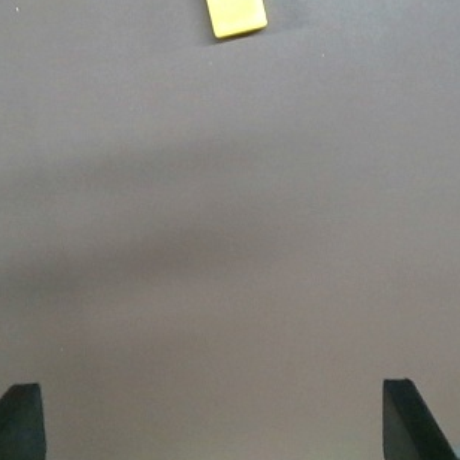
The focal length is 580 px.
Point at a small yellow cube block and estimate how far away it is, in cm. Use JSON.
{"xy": [236, 6], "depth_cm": 53.3}
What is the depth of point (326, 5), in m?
0.574
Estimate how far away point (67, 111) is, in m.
0.597
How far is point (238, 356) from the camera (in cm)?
65.3
